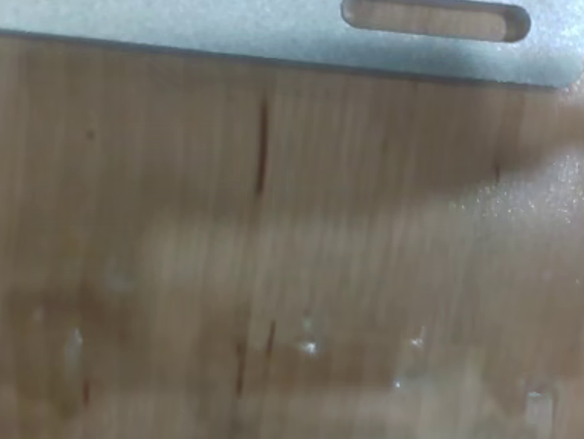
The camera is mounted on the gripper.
[request] Say the depth of the spot at 372,183.
[reply] 16.2 centimeters
[request] Range to the spot at 8,397?
[reply] 16.7 centimeters
[request] Distance between the spot at 574,0 and the spot at 133,343 please
[reply] 9.5 centimeters
[request] The spot at 14,229 closer than 9.9 centimeters to the lens?
[reply] Nope
[request] camera to the spot at 133,343 distance pls
[reply] 16.6 centimeters
[request] Find the distance between the spot at 574,0 and the camera.
[reply] 15.4 centimeters
[request] the spot at 558,57 further than 30 centimeters from cam
[reply] Nope
